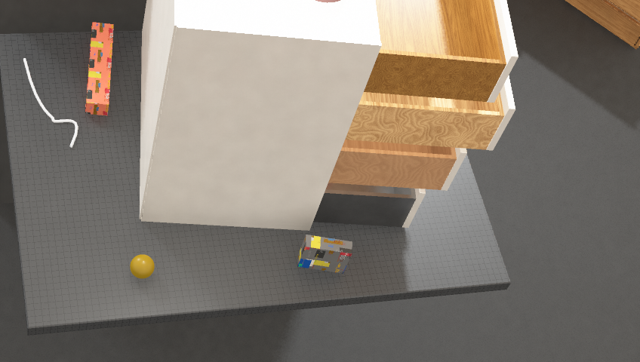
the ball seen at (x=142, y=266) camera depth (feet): 7.2
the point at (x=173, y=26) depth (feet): 6.1
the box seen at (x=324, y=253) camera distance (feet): 7.4
